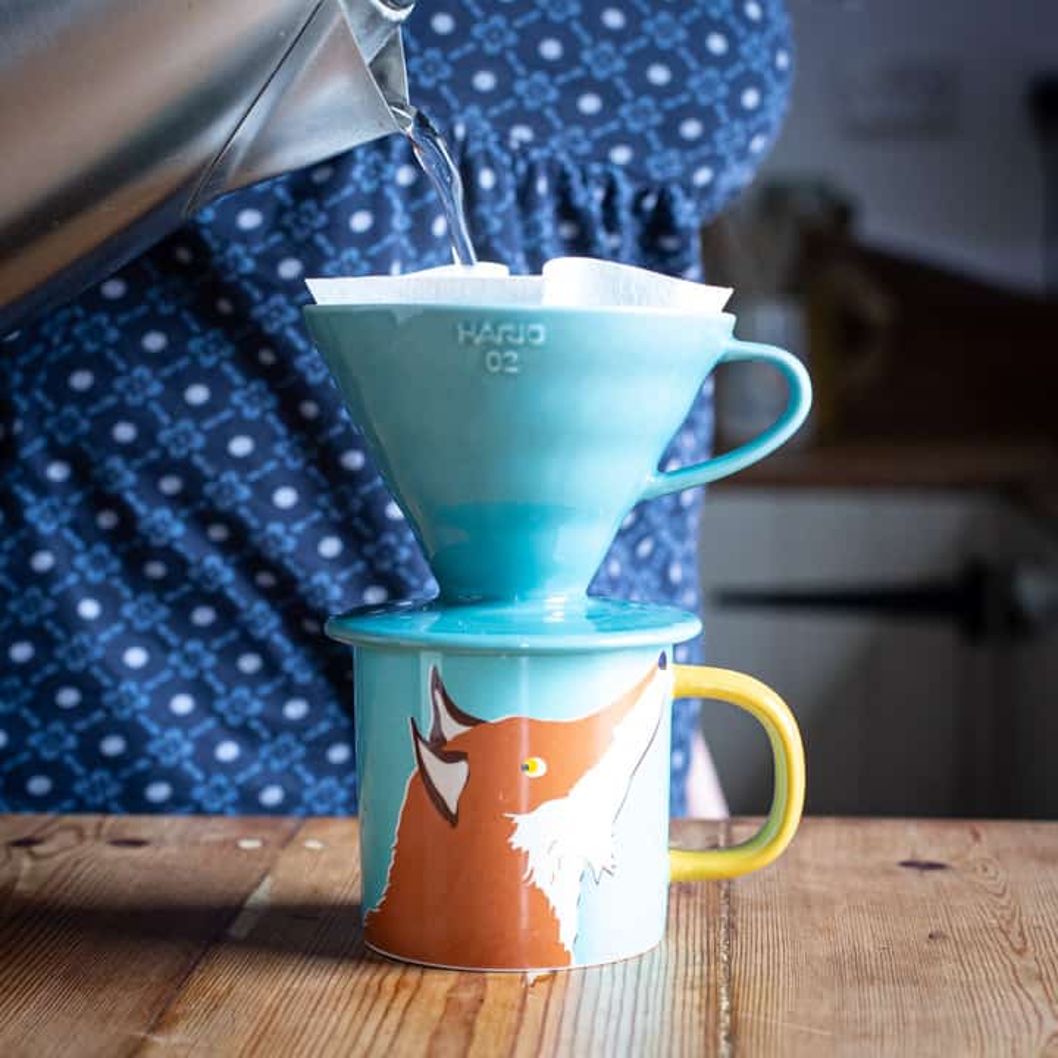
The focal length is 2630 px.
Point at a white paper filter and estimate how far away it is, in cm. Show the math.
Pixel: (529, 290)
Edge pixels: (309, 287), (729, 290)
Size in pixels = sqrt((729 - 309)**2 + (290 - 287)**2) = 420 px
Actual size ~ 11.4 cm
Distance = focal length * actual size / size in pixels = 2630 * 11.4 / 420 = 71.4 cm
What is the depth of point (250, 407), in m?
0.956
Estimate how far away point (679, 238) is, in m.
0.998
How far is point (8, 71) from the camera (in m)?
0.678
